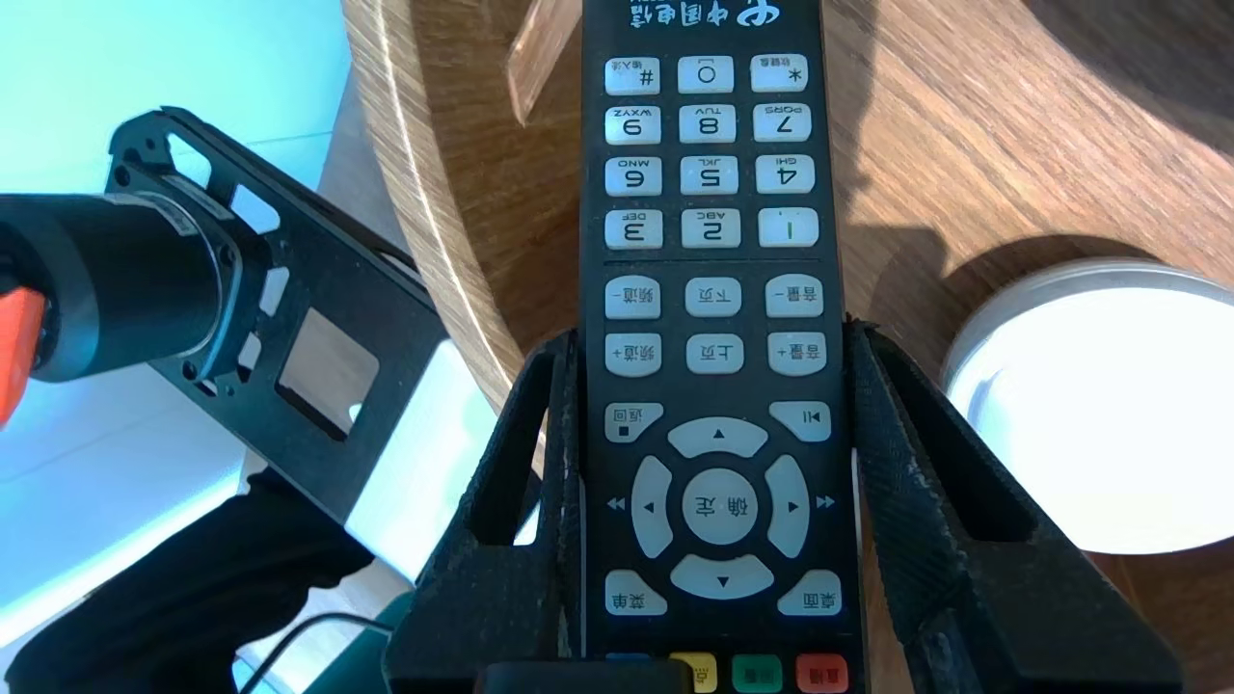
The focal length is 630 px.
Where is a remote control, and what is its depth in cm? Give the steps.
Pixel: (721, 546)
Edge pixels: (582, 348), (841, 344)
Span in pixels = sqrt((841 - 582)**2 + (348 - 344)**2) = 259 px
Physical span ~ 3.7 cm
Distance from the camera = focal length * physical span / span in pixels = 630 * 3.7 / 259 = 9.0 cm
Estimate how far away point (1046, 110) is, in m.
0.176
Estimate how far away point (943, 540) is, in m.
0.064
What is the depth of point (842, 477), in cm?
8.6
